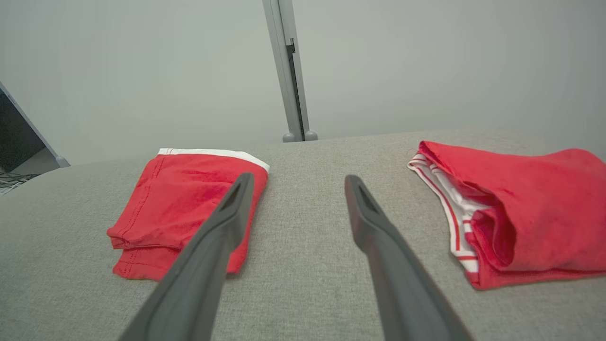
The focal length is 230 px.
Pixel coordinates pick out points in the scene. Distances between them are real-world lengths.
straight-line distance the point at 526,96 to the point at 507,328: 27.3 inches
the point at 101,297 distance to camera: 8.5 inches
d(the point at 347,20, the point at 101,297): 25.8 inches
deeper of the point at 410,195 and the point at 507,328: the point at 410,195
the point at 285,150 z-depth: 16.3 inches
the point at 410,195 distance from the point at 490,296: 4.6 inches
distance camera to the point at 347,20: 21.6 inches
